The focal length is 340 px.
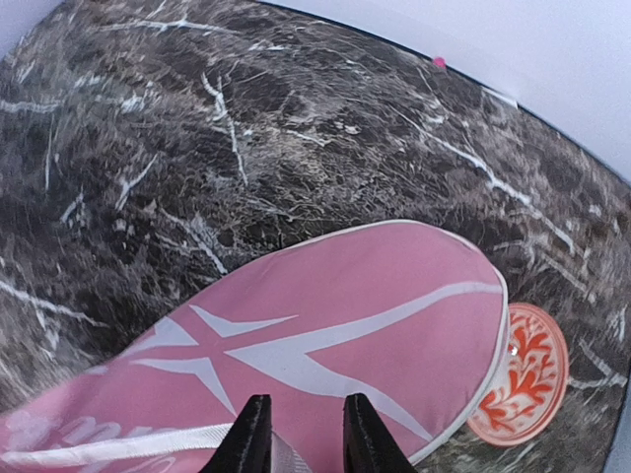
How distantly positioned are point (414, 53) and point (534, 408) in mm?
450

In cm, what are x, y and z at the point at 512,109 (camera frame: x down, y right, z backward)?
(-17.3, 27.9, -37.8)

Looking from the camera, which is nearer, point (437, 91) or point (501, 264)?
point (501, 264)

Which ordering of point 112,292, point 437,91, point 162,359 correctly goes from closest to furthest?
point 162,359, point 112,292, point 437,91

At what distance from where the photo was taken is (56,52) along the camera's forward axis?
385mm

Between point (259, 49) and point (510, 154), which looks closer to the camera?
point (510, 154)

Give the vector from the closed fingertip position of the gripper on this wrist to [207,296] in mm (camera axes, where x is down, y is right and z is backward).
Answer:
(-7, -77, -157)

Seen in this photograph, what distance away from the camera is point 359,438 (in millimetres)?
73

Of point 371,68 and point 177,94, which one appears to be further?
point 371,68

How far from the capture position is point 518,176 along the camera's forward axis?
0.34 meters

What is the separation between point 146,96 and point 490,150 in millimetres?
415

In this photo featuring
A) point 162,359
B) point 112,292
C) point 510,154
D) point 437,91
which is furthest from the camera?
point 437,91

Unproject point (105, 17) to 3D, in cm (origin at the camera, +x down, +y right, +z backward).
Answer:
(-36.8, -33.7, -41.3)

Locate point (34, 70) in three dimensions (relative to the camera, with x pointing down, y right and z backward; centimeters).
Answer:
(-26.7, -43.7, -37.3)

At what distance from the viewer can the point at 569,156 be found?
0.36 m

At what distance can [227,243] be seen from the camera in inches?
11.69

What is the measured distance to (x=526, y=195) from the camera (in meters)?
0.33

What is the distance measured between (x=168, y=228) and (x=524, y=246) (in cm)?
36.4

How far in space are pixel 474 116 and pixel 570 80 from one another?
0.16m

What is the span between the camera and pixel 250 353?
6.94 inches

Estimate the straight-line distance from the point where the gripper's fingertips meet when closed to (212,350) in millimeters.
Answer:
115

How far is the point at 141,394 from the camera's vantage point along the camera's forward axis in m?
0.17

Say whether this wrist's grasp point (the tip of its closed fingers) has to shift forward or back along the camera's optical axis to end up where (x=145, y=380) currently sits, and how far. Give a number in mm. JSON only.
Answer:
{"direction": "forward", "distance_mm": 87}

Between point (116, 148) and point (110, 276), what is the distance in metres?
0.14

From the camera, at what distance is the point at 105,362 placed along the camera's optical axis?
0.25 metres

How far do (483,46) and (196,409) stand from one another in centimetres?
49.6

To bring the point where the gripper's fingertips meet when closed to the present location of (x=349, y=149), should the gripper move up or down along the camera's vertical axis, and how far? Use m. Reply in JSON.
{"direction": "up", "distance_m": 0.142}
